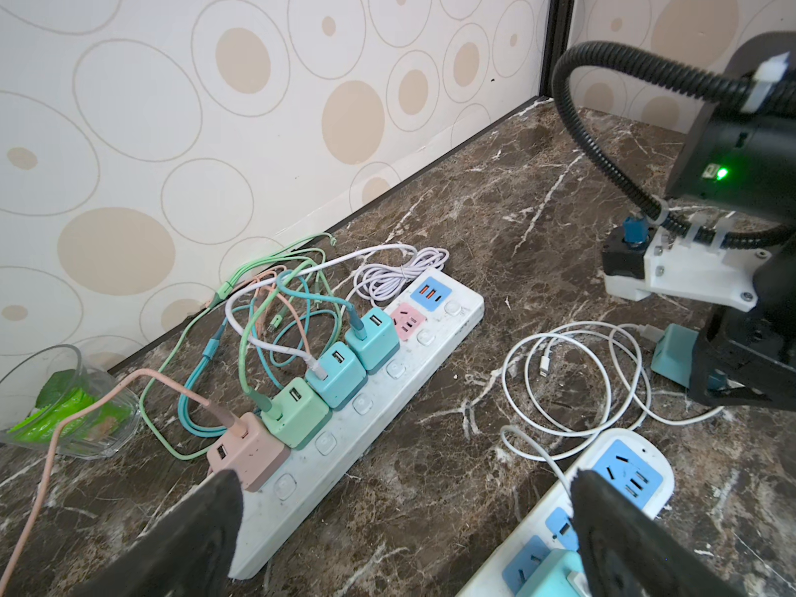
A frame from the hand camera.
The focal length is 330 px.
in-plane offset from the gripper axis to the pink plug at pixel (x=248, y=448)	11 centimetres left, 11 centimetres down
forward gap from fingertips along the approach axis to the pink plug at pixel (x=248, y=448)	11 centimetres
